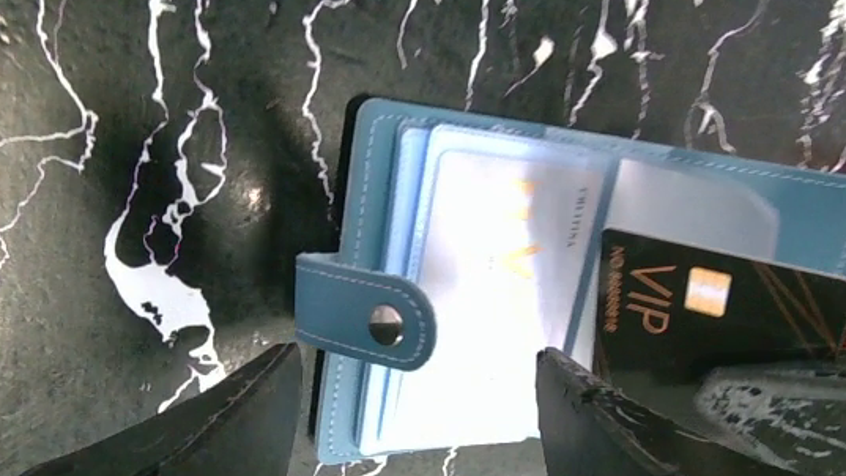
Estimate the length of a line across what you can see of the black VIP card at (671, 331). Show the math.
Actual size ≈ 4.6 cm
Edge pixels: (598, 316), (801, 358)
Size in the image = sqrt((801 - 598)^2 + (358 - 316)^2) = 207 px
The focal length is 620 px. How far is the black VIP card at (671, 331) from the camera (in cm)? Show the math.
Depth = focal length * actual size / size in the image = 620 * 4.6 / 207 = 13.8 cm
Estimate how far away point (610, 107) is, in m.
0.188
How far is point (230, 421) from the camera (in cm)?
9.5
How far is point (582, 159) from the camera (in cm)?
17.8
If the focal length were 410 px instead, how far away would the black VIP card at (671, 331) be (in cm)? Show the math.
Depth = focal length * actual size / size in the image = 410 * 4.6 / 207 = 9.1 cm
